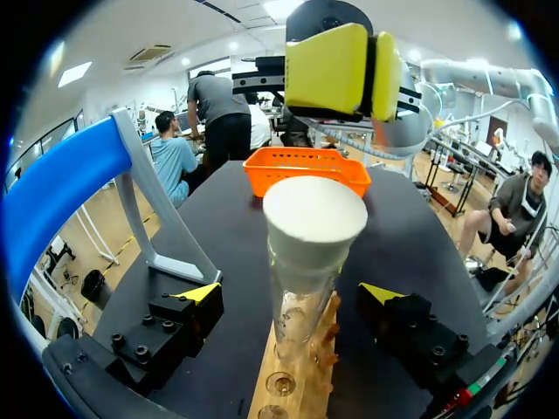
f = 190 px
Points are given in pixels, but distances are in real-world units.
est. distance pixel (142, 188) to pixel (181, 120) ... 1995mm
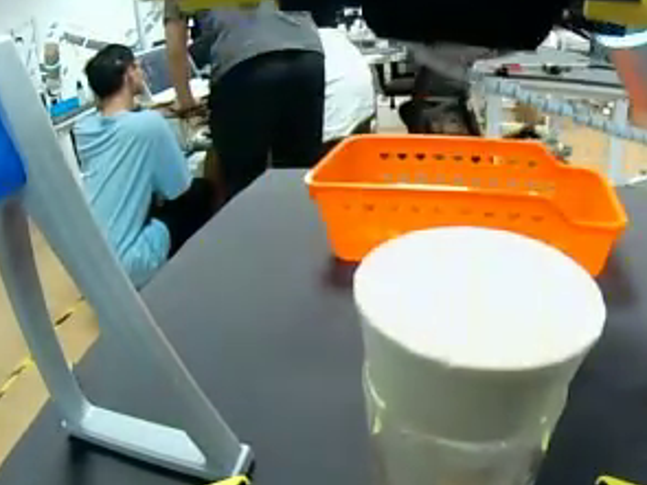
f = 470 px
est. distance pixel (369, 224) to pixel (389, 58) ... 2081mm
